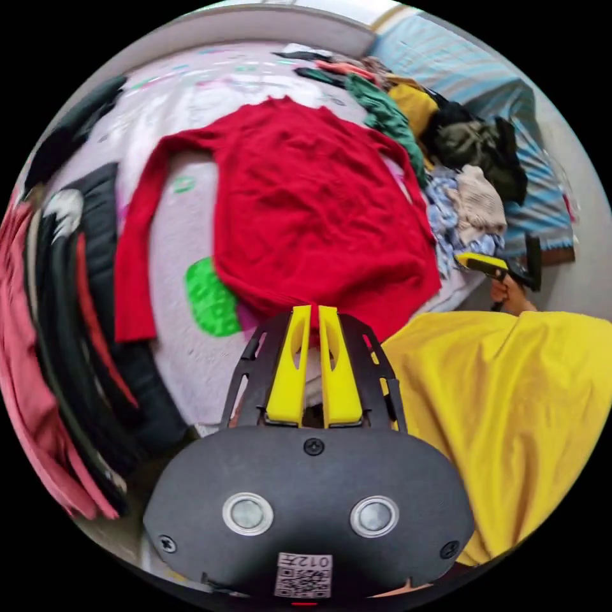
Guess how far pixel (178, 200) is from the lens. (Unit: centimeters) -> It's about 25.5 centimeters away.
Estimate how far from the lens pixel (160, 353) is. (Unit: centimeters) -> About 24.2 centimeters from the camera.
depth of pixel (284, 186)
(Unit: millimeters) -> 323 millimeters from the camera.
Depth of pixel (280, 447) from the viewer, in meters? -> It's roughly 0.046 meters from the lens.
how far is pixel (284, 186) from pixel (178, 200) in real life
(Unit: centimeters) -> Estimated: 21.7 centimeters.
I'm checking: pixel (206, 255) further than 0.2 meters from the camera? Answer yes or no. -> yes
